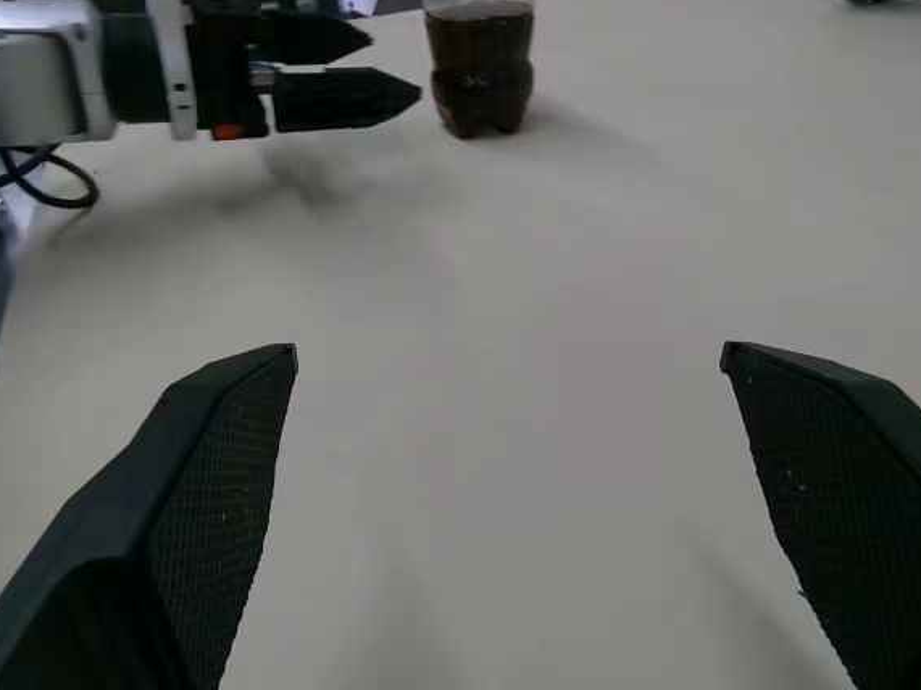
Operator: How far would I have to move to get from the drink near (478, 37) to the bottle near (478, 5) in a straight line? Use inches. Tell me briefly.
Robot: Close to 0.6 inches.
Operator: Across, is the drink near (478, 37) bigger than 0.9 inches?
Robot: Yes
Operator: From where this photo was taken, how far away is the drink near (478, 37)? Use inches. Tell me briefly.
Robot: 13.3 inches from the camera.
